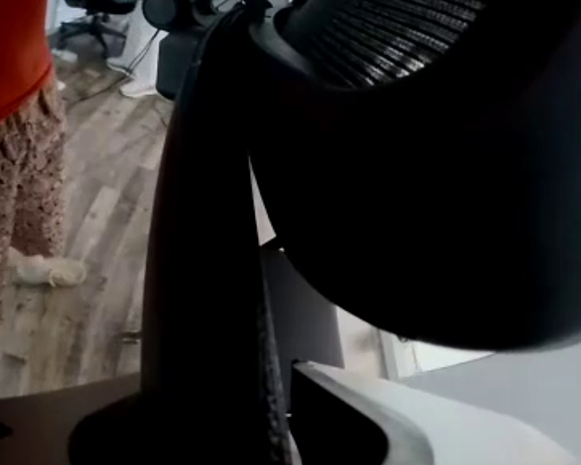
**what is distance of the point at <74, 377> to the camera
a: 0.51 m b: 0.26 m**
a

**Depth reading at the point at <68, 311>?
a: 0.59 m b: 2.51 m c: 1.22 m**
a

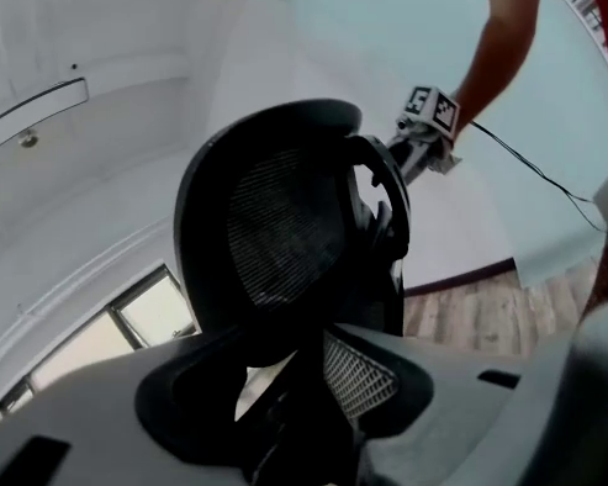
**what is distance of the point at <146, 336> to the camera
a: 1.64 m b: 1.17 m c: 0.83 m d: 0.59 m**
a

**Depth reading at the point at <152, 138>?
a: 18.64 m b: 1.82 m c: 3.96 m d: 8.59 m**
b

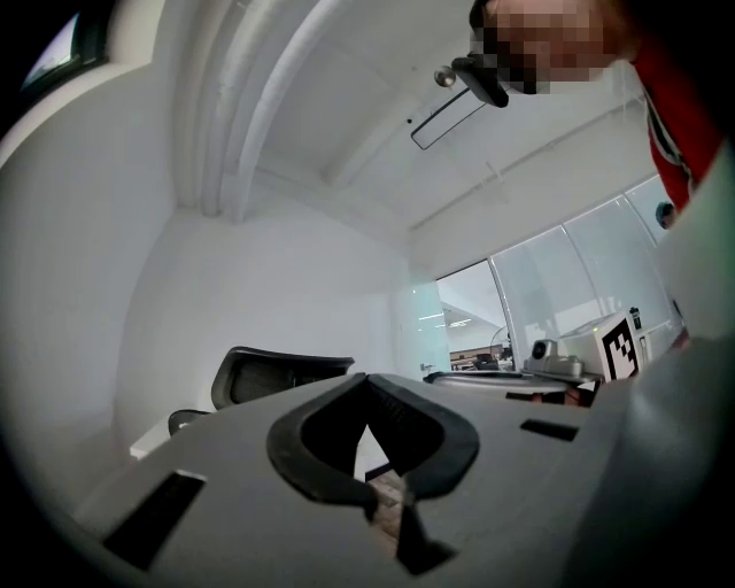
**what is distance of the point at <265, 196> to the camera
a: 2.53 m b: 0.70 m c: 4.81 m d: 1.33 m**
d

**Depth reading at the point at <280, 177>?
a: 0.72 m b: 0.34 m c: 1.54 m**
c

